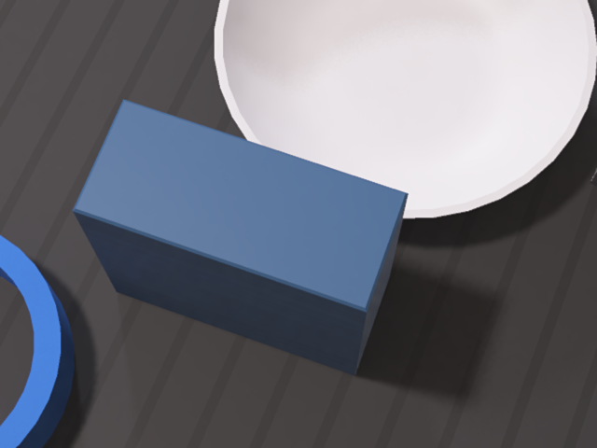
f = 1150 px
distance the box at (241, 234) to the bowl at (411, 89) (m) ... 0.13
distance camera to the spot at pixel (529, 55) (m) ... 0.43
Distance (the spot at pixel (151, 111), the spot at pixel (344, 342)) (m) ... 0.09
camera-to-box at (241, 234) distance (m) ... 0.33
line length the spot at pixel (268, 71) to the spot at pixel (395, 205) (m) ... 0.12
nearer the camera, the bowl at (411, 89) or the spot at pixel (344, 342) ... spot at pixel (344, 342)
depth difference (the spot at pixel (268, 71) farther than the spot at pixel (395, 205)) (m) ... 0.10
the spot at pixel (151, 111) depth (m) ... 0.34
